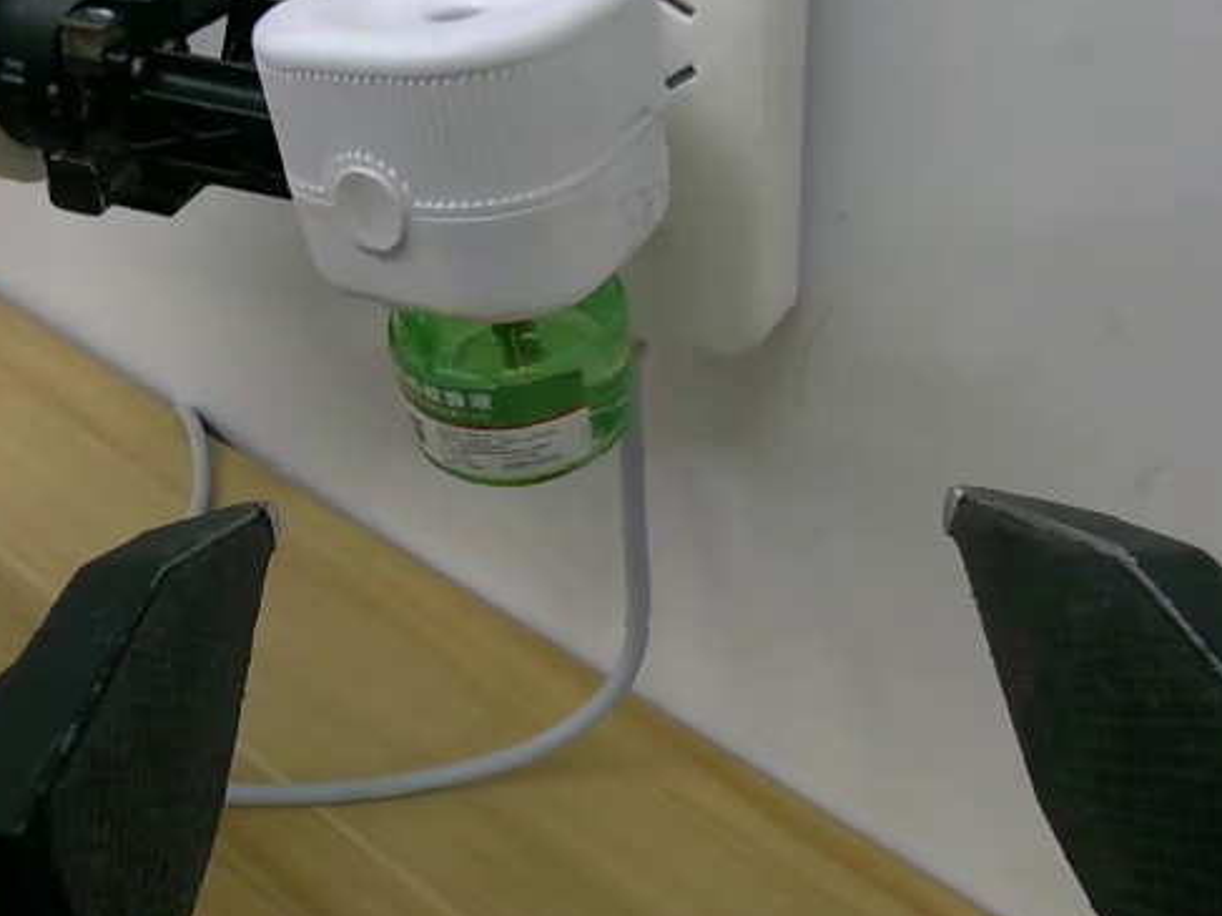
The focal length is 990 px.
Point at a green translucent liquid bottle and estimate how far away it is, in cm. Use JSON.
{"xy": [510, 385], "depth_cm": 17.5}
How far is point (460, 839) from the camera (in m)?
0.34
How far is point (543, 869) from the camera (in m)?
0.33
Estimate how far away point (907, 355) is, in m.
0.23
